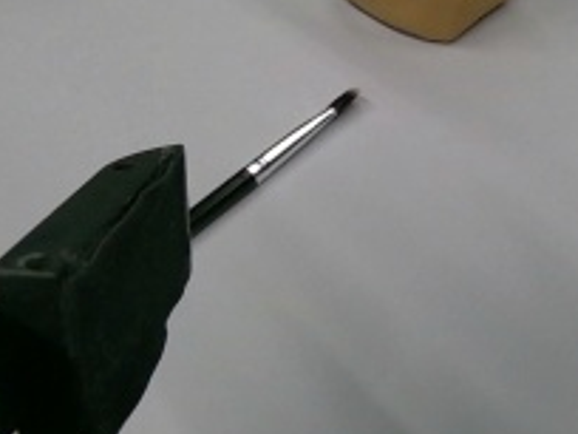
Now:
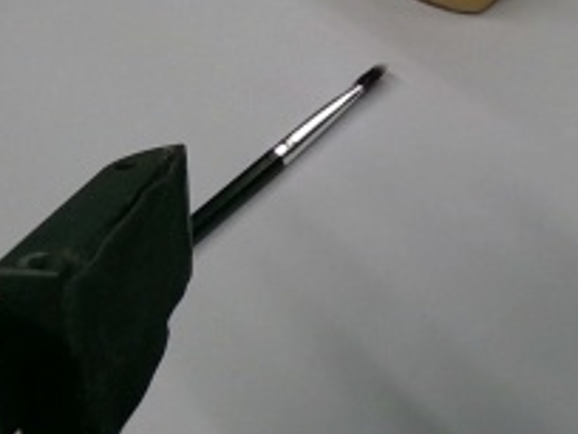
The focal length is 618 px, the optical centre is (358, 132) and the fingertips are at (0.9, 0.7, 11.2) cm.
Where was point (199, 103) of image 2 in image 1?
[178, 123]
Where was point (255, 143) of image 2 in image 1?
[230, 162]
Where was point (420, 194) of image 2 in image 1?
[389, 211]
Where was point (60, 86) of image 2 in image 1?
[44, 104]
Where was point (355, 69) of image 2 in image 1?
[330, 93]
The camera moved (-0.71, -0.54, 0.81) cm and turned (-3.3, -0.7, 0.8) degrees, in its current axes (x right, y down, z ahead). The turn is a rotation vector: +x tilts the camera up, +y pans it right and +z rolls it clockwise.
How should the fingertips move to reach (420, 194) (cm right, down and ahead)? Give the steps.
Same point in image 1: (389, 211)
Lens distortion: small
Corrected for the turn = (389, 211) rotated by (3.3, 0.7, -0.8) degrees = (397, 175)
Shift in x = 397 − 420 = -23 px
Pixels from centre = 397 − 358 = 39 px
Depth = (focal length × move right − pixels from centre × move ahead) ÷ shift = (618 × (-0.71) − 39 × 0.81) ÷ (-23) = (-438.78 − 31.59) ÷ (-23) = -470.37 ÷ (-23) = 20.5 cm
Right of the camera = (x − centre x) × depth ÷ focal length = (420 − 358) × 20.5 ÷ 618 = 2.1 cm
Down from the camera = (y − centre y) × depth ÷ focal length = (194 − 132) × 20.5 ÷ 618 = 2.1 cm
From the fingertips = (right, down, depth) − fingertips = (2.1, 2.1, 20.5) − (0.9, 0.7, 11.2) = (1.2, 1.4, 9.3) cm
Between the fingers? no
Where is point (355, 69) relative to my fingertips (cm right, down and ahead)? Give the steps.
Same point in image 1: (330, 93)
Lens distortion: small
Corrected for the turn = (330, 93) rotated by (3.3, 0.7, -0.8) degrees = (337, 57)
Shift in x = 337 − 355 = -18 px
Pixels from centre = 337 − 358 = -21 px
Depth = (focal length × move right − pixels from centre × move ahead) ÷ shift = (618 × (-0.71) − (-21) × 0.81) ÷ (-18) = (-438.78 − (-17.01)) ÷ (-18) = -421.77 ÷ (-18) = 23.4 cm
Right of the camera = (x − centre x) × depth ÷ focal length = (355 − 358) × 23.4 ÷ 618 = -0.1 cm
Down from the camera = (y − centre y) × depth ÷ focal length = (69 − 132) × 23.4 ÷ 618 = -2.4 cm
From the fingertips = (right, down, depth) − fingertips = (-0.1, -2.4, 23.4) − (0.9, 0.7, 11.2) = (-1.0, -3.1, 12.2) cm
Between the fingers? no
